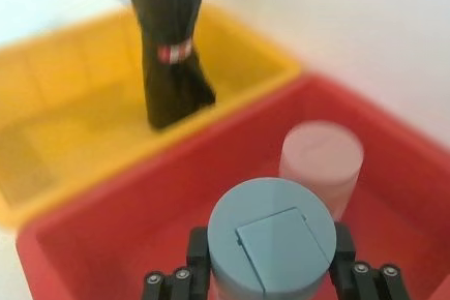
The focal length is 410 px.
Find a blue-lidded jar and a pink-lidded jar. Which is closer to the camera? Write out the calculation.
Blue-lidded jar: pixel (270, 239), depth: about 15.5 cm
Pink-lidded jar: pixel (321, 162), depth: about 23.9 cm
Depths: 15.5 < 23.9
Closer to the camera: blue-lidded jar
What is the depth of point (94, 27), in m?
0.359
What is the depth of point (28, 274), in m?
0.199
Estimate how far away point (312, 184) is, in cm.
23.5
